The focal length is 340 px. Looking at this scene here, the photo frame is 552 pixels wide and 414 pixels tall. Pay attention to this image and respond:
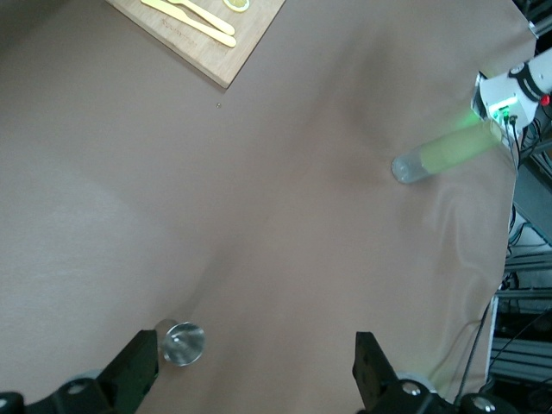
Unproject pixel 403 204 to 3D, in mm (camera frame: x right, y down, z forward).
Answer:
(294, -14, 789)

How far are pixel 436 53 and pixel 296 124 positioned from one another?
24.79 inches

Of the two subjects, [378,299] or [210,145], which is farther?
[378,299]

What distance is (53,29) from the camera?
0.507 m

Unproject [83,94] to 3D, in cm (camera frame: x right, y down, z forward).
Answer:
(-30.0, -17.8, 50.6)

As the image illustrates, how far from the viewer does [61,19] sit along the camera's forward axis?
1.694 ft

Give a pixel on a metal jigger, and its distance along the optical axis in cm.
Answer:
[181,341], 39.1 cm

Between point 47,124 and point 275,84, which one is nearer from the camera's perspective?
point 47,124

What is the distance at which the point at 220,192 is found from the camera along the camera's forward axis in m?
0.577

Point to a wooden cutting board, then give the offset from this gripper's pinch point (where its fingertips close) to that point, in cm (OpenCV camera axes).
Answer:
(250, 43), offset (-4.7, -39.4, 49.6)

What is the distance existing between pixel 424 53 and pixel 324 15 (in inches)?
14.41

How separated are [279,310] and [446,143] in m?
0.469

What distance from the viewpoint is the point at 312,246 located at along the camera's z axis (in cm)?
64.2

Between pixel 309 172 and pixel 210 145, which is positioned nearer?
pixel 210 145

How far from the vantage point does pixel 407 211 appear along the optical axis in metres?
0.790

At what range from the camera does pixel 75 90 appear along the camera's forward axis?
50.2cm

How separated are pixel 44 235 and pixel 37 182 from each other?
0.246 feet

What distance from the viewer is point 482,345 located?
31.87 inches

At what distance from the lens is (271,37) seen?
2.335 feet
